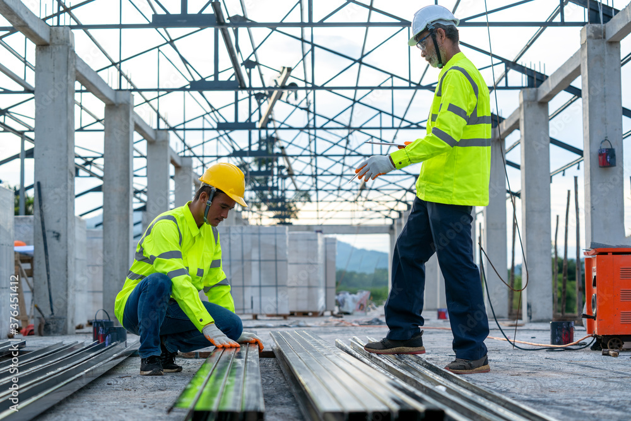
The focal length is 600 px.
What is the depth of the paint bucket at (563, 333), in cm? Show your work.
Edges: (550, 333), (573, 333)
Real size ≈ 23.4 cm
Apparent size = 573 - 550 = 23 px
Depth = focal length * real size / apparent size = 600 * 23.4 / 23 = 610.4 cm
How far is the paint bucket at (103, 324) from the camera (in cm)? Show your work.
Edges: (93, 339), (113, 322)
Real size ≈ 29.2 cm
Apparent size = sqrt((113 - 93)^2 + (339 - 322)^2) = 26 px
Depth = focal length * real size / apparent size = 600 * 29.2 / 26 = 673.8 cm
